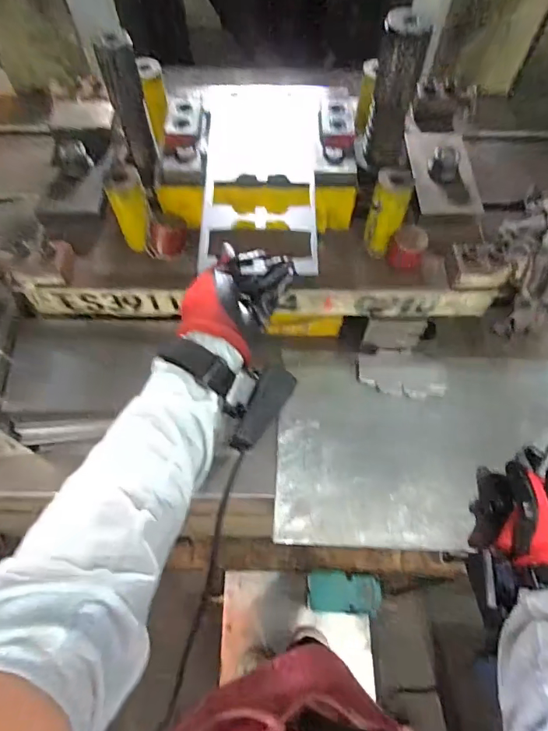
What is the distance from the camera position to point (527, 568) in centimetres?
45.4

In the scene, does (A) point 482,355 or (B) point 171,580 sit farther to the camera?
(B) point 171,580

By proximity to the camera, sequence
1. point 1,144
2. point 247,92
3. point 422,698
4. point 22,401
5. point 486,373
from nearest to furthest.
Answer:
point 22,401, point 247,92, point 486,373, point 1,144, point 422,698

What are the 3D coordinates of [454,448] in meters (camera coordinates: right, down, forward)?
(0.236, 0.108, 0.588)

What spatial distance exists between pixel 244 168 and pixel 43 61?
0.634 meters

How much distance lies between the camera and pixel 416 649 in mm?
1229

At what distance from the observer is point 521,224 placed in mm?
739

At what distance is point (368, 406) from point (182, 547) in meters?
0.865

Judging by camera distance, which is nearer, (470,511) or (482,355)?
(470,511)

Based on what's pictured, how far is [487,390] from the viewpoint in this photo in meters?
0.623

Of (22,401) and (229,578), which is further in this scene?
(229,578)

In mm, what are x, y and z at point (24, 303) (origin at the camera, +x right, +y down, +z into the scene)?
(-313, -77, 569)

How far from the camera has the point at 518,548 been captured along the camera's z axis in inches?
18.44

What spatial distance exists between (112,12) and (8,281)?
32.06 inches

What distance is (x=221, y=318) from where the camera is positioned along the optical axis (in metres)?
0.377

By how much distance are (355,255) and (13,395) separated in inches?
17.15

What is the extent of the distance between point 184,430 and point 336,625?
1115 millimetres

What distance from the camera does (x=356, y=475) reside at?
1.889 ft

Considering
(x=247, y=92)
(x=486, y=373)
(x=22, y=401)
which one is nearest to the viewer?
(x=22, y=401)

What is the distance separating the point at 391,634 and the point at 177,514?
1.164 m

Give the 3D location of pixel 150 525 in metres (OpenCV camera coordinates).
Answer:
(-0.079, 0.102, 0.289)

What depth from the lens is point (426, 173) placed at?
0.595 metres

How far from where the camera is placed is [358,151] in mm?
572
